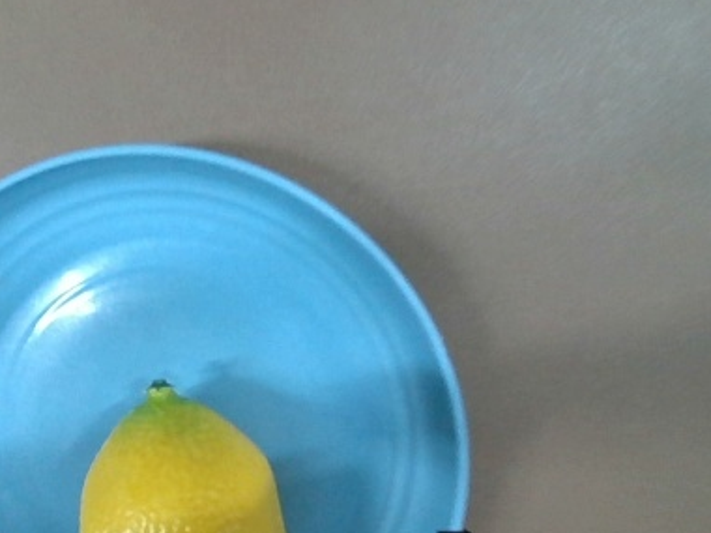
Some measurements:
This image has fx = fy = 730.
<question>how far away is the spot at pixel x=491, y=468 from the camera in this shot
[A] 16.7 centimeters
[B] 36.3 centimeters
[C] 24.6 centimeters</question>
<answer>[C]</answer>
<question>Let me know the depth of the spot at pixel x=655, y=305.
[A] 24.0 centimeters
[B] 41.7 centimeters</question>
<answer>[A]</answer>
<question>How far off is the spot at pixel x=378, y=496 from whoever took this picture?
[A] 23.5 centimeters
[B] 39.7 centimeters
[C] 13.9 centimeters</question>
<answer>[A]</answer>
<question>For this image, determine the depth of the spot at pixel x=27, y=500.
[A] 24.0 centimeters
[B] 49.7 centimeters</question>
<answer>[A]</answer>
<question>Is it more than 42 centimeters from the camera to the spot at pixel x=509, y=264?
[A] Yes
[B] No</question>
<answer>[B]</answer>
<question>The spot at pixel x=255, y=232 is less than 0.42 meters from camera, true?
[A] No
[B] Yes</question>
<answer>[B]</answer>
